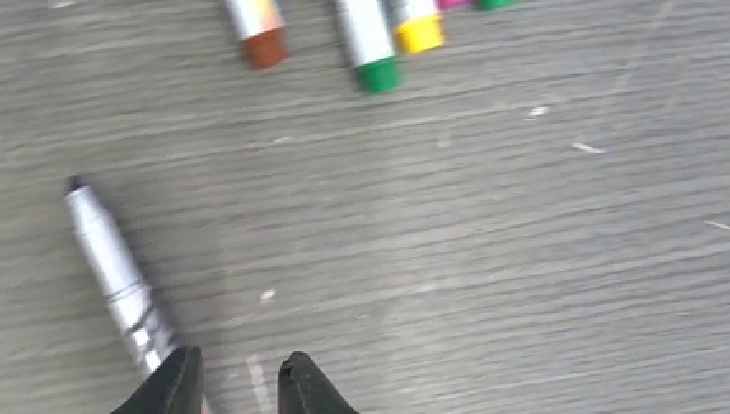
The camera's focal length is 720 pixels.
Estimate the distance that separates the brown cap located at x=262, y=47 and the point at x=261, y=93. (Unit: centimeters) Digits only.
1.3

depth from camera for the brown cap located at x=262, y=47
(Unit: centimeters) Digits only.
17.7

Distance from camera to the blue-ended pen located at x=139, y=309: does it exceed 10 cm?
yes

